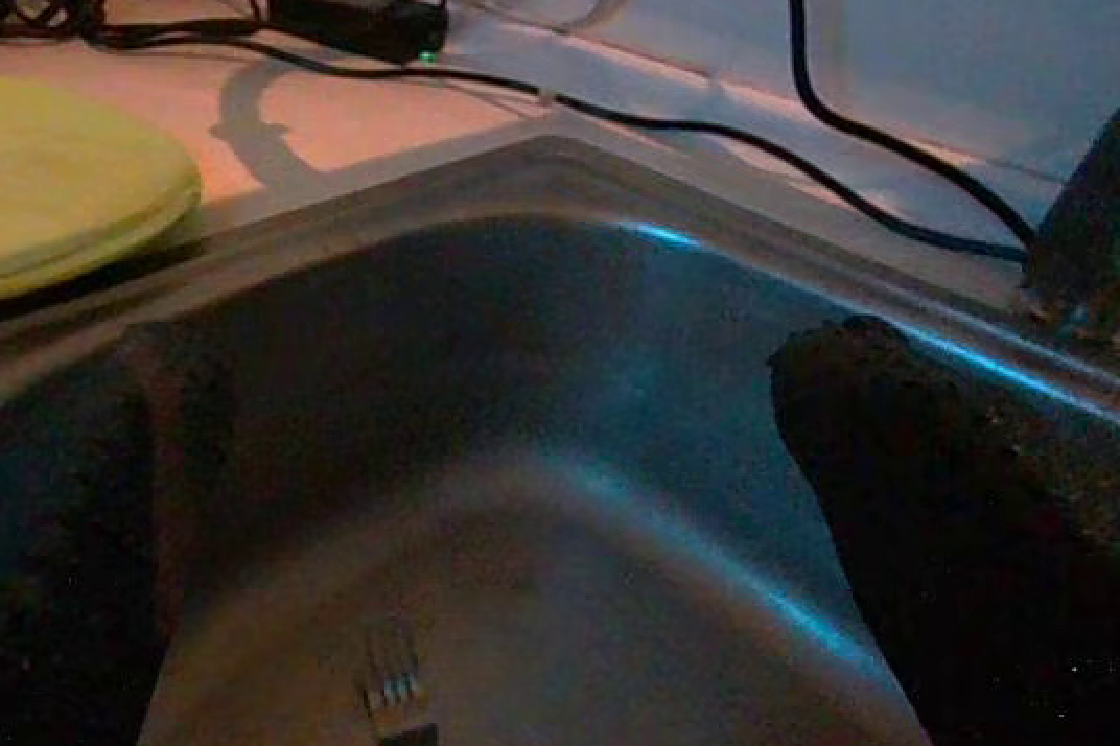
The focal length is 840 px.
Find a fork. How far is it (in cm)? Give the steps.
Location: (393, 690)
Edge pixels: (369, 715), (428, 700)
Apparent span = √((428 - 369)² + (715 - 700)²) = 61 px
Physical span ≈ 2.7 cm
Depth = focal length · physical span / apparent span = 840 · 2.7 / 61 = 37.2 cm
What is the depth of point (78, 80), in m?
0.524
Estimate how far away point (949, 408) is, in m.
0.076
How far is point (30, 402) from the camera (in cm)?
27.8
